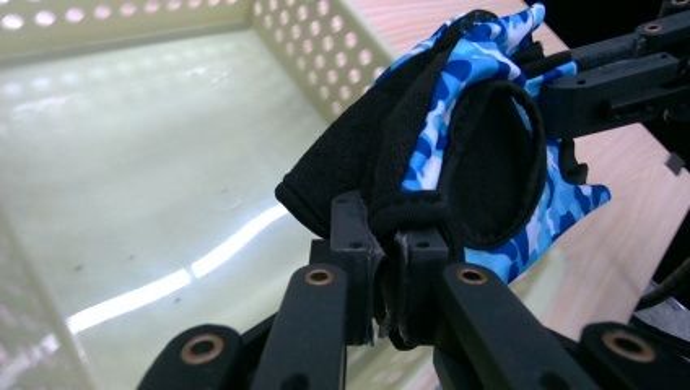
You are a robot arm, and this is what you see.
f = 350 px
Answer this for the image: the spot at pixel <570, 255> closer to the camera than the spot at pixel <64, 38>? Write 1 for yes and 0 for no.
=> 0
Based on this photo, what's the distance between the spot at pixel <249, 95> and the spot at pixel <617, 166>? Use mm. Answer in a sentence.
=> The direct distance between the spot at pixel <249, 95> and the spot at pixel <617, 166> works out to 424 mm.
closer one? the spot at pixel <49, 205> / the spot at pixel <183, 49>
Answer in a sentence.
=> Looking at the spot at pixel <49, 205> and the spot at pixel <183, 49>, what sits nearer the lens is the spot at pixel <49, 205>.
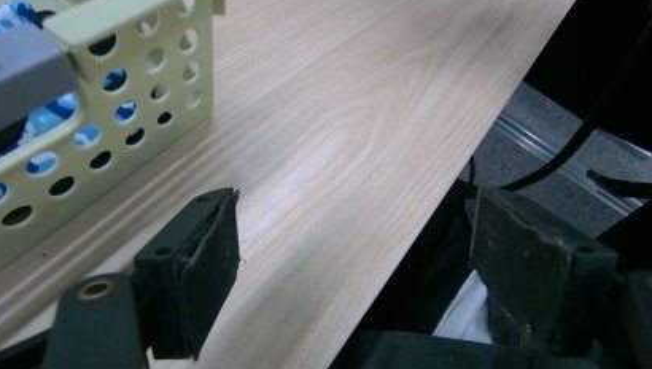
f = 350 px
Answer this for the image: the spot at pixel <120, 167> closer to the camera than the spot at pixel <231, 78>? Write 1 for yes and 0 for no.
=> 1
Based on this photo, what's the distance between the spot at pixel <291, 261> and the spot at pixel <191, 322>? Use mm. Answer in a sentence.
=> The direct distance between the spot at pixel <291, 261> and the spot at pixel <191, 322> works out to 83 mm.
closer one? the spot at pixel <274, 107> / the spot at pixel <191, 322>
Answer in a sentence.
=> Looking at the spot at pixel <274, 107> and the spot at pixel <191, 322>, what sits nearer the lens is the spot at pixel <191, 322>.
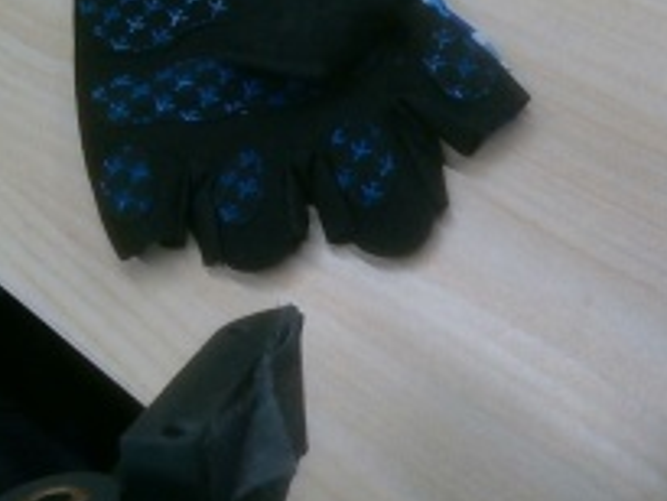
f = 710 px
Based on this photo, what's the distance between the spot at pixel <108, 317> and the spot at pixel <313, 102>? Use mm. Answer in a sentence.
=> The direct distance between the spot at pixel <108, 317> and the spot at pixel <313, 102> works out to 61 mm.
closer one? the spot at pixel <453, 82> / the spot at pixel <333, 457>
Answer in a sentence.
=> Looking at the spot at pixel <453, 82> and the spot at pixel <333, 457>, what sits nearer the lens is the spot at pixel <333, 457>.
